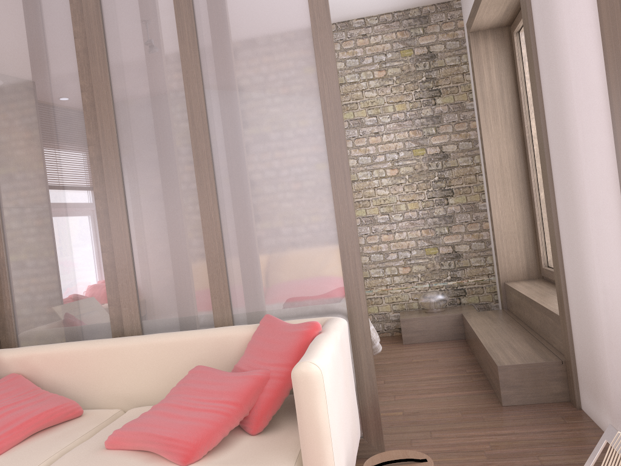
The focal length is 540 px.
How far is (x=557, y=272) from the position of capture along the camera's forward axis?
3.02 metres

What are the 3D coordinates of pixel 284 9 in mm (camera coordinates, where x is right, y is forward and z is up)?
(-130, 2713, 1127)

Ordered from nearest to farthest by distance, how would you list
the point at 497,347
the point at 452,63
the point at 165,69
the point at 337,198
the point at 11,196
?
the point at 337,198, the point at 165,69, the point at 11,196, the point at 497,347, the point at 452,63

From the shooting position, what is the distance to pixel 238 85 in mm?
2763

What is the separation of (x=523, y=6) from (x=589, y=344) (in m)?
1.88

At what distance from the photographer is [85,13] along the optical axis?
2.93 metres

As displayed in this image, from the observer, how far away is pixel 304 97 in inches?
107

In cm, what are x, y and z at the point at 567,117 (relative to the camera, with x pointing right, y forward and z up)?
(124, 260, 56)

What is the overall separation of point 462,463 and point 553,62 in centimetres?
201

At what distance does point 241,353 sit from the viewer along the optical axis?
2.52 metres

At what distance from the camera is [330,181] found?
2685mm

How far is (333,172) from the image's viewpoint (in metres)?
2.68

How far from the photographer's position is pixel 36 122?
3057 millimetres

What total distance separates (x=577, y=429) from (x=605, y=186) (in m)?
1.24

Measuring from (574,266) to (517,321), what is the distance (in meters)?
1.60

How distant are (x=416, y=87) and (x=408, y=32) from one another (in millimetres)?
559

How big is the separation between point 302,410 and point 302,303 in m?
1.08

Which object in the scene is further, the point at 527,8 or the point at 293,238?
the point at 527,8

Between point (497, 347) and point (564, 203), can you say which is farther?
point (497, 347)

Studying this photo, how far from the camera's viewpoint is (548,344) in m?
3.47

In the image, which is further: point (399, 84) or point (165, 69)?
point (399, 84)

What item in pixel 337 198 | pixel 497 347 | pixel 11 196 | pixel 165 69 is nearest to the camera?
pixel 337 198

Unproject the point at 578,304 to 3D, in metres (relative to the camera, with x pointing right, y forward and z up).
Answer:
(1.39, 2.79, -0.37)
